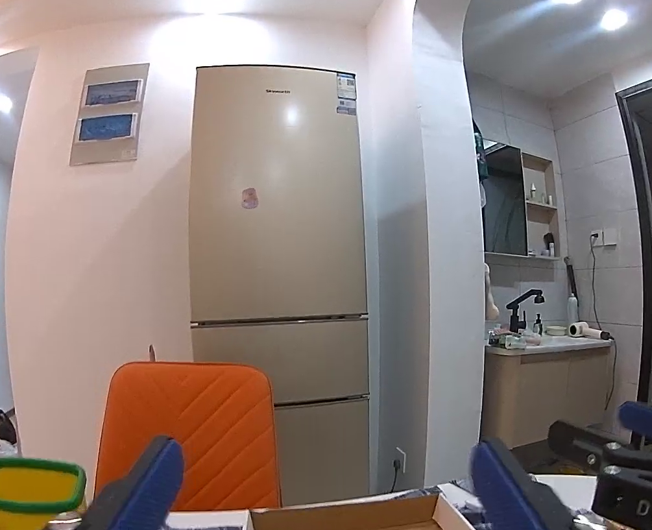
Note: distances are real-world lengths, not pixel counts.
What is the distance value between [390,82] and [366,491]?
1.65 m

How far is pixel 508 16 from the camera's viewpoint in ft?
5.02

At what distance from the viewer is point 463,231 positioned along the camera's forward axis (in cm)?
140.3

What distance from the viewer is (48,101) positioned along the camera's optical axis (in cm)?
146.9

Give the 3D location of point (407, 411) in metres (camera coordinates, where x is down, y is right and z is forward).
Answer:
(0.566, 0.321, 1.462)

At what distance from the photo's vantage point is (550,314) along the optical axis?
78.85 inches

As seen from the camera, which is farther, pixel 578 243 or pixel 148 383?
pixel 578 243

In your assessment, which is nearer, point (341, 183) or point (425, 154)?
point (341, 183)

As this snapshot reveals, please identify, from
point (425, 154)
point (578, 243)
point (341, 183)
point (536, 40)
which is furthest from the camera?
point (578, 243)

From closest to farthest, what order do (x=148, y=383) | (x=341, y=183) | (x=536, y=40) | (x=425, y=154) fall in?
(x=148, y=383) < (x=341, y=183) < (x=425, y=154) < (x=536, y=40)

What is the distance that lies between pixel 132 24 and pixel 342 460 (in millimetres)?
2190

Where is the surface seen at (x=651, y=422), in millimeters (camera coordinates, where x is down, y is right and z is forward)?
(84, 197, 166)

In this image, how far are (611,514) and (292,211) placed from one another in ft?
3.68

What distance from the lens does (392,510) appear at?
0.41m

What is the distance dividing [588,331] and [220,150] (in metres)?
1.86

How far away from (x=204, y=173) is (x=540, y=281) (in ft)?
5.99

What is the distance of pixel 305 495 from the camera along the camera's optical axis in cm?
109.8

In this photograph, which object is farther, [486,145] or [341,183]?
[486,145]

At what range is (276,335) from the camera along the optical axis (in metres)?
1.13

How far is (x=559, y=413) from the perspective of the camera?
1461 millimetres

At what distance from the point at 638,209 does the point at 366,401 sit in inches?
67.64

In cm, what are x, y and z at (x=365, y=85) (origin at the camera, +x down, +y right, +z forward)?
(-90.3, 19.4, 185.0)

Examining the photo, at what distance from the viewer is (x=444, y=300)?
4.453ft
